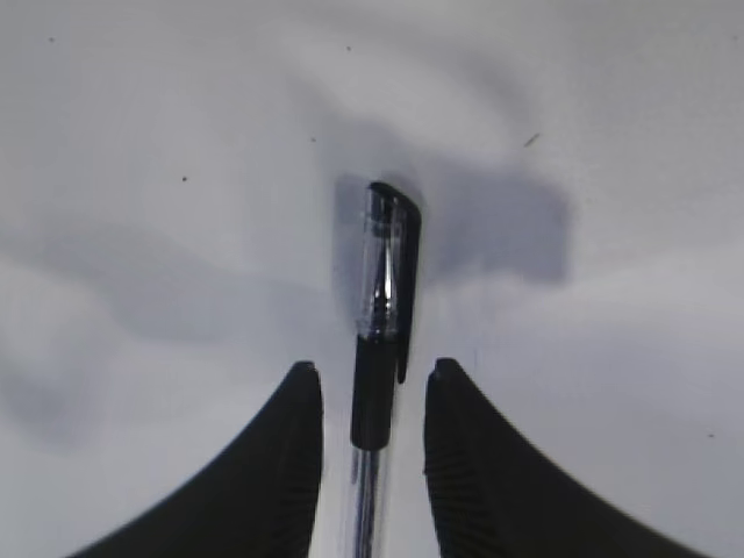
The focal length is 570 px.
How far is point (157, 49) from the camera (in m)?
0.13
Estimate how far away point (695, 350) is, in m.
0.14
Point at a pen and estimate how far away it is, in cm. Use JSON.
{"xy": [393, 215], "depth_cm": 12.8}
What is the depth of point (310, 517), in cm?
10.5
